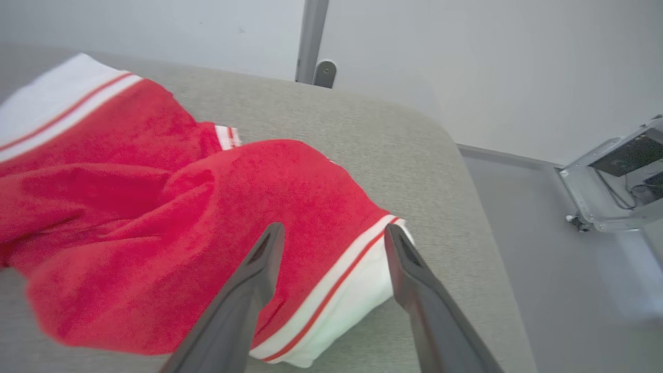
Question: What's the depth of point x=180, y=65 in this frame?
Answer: The camera is 12.2 in from point x=180, y=65.

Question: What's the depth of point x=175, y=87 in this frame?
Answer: The camera is 11.2 in from point x=175, y=87.

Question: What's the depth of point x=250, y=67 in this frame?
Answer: The camera is 19.3 in from point x=250, y=67.

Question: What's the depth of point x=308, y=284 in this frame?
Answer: The camera is 6.5 in from point x=308, y=284.

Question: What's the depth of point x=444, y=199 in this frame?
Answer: The camera is 11.8 in from point x=444, y=199.

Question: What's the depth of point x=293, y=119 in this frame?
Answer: The camera is 11.9 in from point x=293, y=119.

